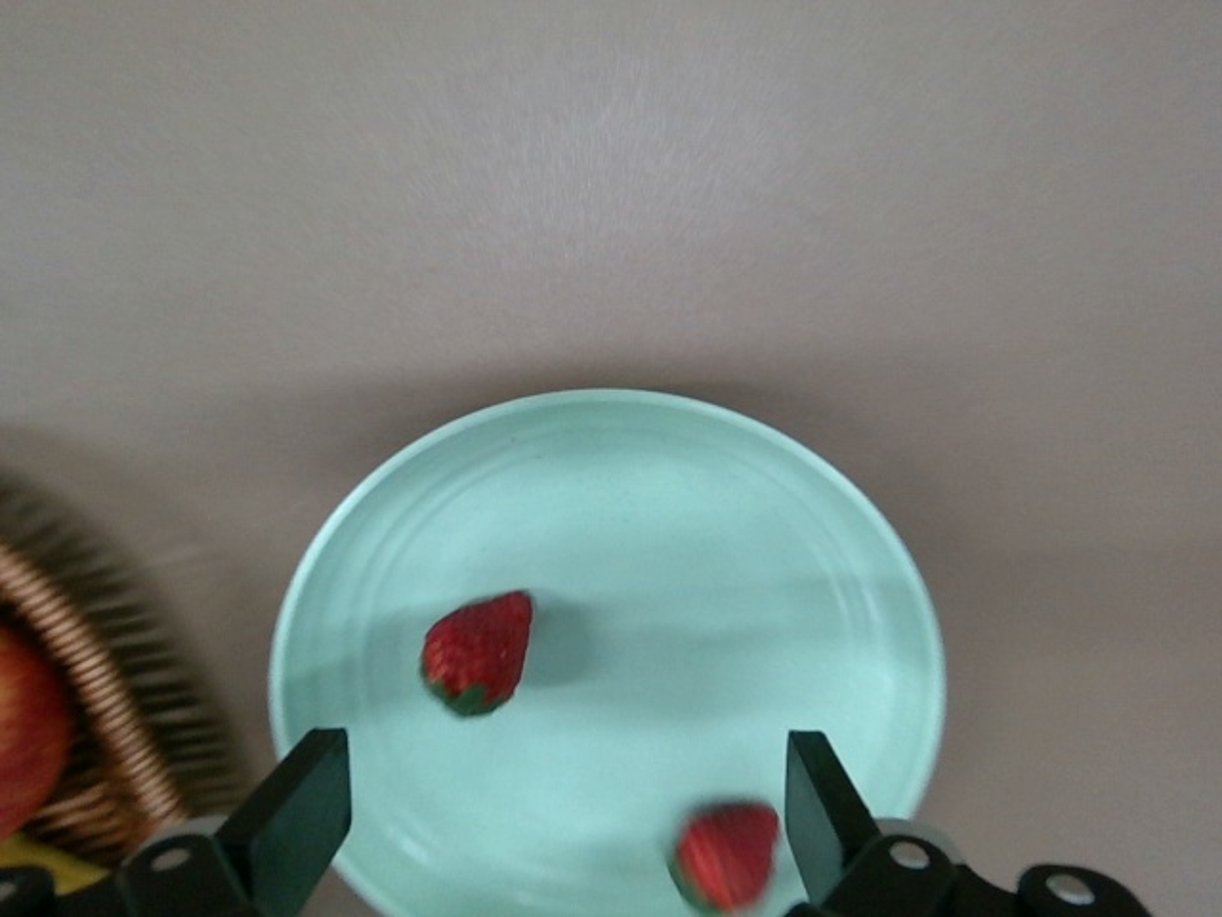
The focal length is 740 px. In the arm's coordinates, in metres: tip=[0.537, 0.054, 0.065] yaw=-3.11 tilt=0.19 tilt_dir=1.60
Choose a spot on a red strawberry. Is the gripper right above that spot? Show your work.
Red strawberry: pixel (472, 658)
Spot straight below the gripper: (583, 604)
Gap right in the image: about -0.030 m
Gap up in the image: about -0.002 m
Image right, in the arm's axes = (cos(yaw), sin(yaw)) = (cos(-3.11), sin(-3.11)) = (-1.000, -0.032)
Image up, in the arm's axes = (-sin(yaw), cos(yaw)) = (0.032, -1.000)
Move = gap right * image right + gap up * image up = -0.030 * (-1.000, -0.032) + (-0.002) * (0.032, -1.000) = (0.030, 0.003) m
Goal = tip + move = (0.537, 0.054) + (0.030, 0.003) = (0.567, 0.057) m
Distance to move = sqrt(0.030^2 + 0.003^2) = 0.030 m
Lined up (within 0.02 m)? 0.030 >= 0.02, so no
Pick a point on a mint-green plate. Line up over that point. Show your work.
Mint-green plate: pixel (732, 602)
Spot straight below the gripper: (583, 604)
Gap right in the image: about 0.046 m
Gap up in the image: about 0.000 m
Image right, in the arm's axes = (cos(yaw), sin(yaw)) = (cos(-3.11), sin(-3.11)) = (-1.000, -0.032)
Image up, in the arm's axes = (-sin(yaw), cos(yaw)) = (0.032, -1.000)
Move = gap right * image right + gap up * image up = 0.046 * (-1.000, -0.032) + 0.000 * (0.032, -1.000) = (-0.046, -0.001) m
Goal = tip + move = (0.537, 0.054) + (-0.046, -0.001) = (0.491, 0.053) m
Distance to move = sqrt((-0.046)^2 + (-0.001)^2) = 0.046 m
Lined up to begin with (within 0.02 m)? 0.046 >= 0.02, so no
